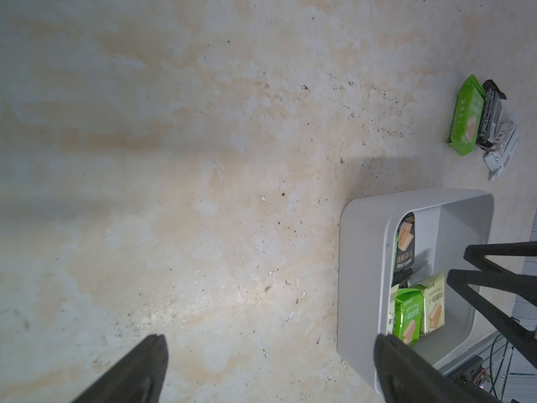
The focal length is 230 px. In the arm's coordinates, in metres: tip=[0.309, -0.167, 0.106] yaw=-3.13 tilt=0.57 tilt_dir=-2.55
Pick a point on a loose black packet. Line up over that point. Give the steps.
Loose black packet: at (492, 115)
Where the gripper would land: (203, 257)
Error right in the picture ≈ 0.393 m
Error up in the picture ≈ 0.128 m
Picture right, in the arm's axes = (cos(yaw), sin(yaw)) = (cos(-3.13), sin(-3.13)) = (-1.000, -0.012)
Picture up, in the arm's axes = (-sin(yaw), cos(yaw)) = (0.012, -1.000)
Move = error right × picture right + error up × picture up = 0.393 × (-1.000, -0.012) + 0.128 × (0.012, -1.000) = (-0.391, -0.133) m
Goal = tip + move = (0.309, -0.167) + (-0.391, -0.133) = (-0.082, -0.300) m
Distance to move = √((-0.391)² + (-0.133)²) = 0.413 m
Already lined up (within 0.02 m)? 0.413 ≥ 0.02, so no
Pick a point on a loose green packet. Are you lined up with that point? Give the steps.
Loose green packet: at (465, 118)
Where the gripper would land: (203, 257)
Error right in the picture ≈ 0.323 m
Error up in the picture ≈ 0.119 m
Picture right, in the arm's axes = (cos(yaw), sin(yaw)) = (cos(-3.13), sin(-3.13)) = (-1.000, -0.012)
Picture up, in the arm's axes = (-sin(yaw), cos(yaw)) = (0.012, -1.000)
Move = error right × picture right + error up × picture up = 0.323 × (-1.000, -0.012) + 0.119 × (0.012, -1.000) = (-0.322, -0.123) m
Goal = tip + move = (0.309, -0.167) + (-0.322, -0.123) = (-0.013, -0.290) m
Distance to move = √((-0.322)² + (-0.123)²) = 0.345 m
Lined up (within 0.02 m)? 0.345 ≥ 0.02, so no
